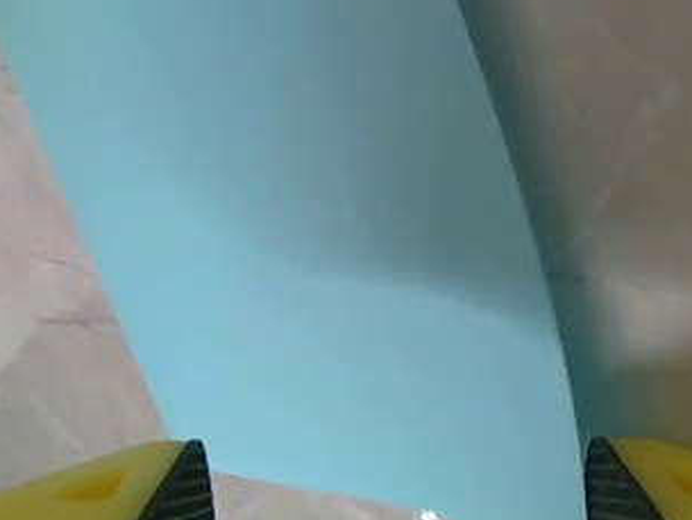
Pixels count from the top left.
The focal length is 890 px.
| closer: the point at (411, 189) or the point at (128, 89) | the point at (411, 189) |
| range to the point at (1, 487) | 32.0cm |
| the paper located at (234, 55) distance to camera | 10.4cm |
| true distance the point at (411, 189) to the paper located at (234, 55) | 2.7cm |
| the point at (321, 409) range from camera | 13.7cm |
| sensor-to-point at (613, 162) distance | 7.8cm |
